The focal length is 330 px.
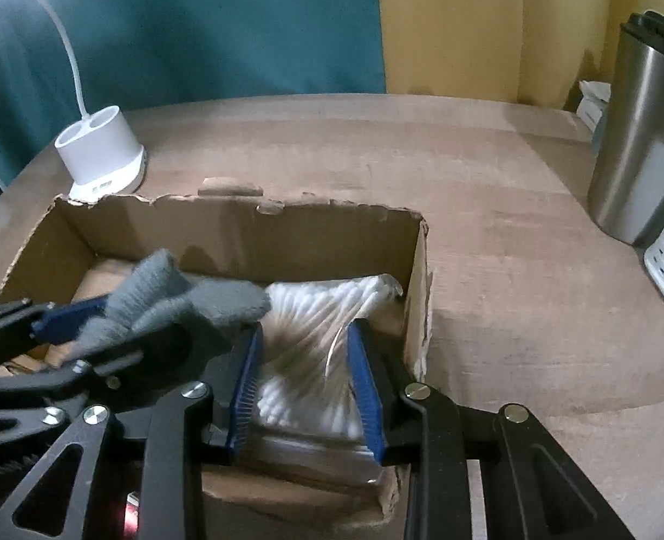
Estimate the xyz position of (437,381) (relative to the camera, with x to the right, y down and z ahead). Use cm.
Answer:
(5.7, 6.0, 16.5)

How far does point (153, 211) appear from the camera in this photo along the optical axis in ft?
0.58

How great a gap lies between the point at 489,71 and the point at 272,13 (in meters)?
0.26

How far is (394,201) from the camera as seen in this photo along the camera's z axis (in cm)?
24.8

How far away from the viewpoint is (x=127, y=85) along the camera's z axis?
0.39 metres

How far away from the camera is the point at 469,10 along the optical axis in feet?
0.79

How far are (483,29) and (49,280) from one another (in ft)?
1.51

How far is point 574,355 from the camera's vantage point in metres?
0.16

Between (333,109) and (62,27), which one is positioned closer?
(62,27)

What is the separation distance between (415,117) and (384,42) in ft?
0.31

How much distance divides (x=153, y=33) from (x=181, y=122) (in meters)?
0.14

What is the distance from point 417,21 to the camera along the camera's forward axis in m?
0.27

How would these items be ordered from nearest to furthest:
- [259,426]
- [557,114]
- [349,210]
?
[259,426], [349,210], [557,114]

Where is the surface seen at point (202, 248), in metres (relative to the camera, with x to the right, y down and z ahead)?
(-0.077, -0.012, 0.190)

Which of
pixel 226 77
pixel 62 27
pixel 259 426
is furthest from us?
pixel 226 77

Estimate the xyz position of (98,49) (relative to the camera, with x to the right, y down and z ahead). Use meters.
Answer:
(-0.348, -0.327, 0.328)

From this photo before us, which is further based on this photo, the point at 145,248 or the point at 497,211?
the point at 497,211

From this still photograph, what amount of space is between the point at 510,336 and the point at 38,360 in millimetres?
318

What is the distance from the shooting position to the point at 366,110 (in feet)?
1.11

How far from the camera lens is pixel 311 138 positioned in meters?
0.32

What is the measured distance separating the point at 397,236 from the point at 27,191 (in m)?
0.54

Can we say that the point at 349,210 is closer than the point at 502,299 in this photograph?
Yes

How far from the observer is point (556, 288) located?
18.4 centimetres
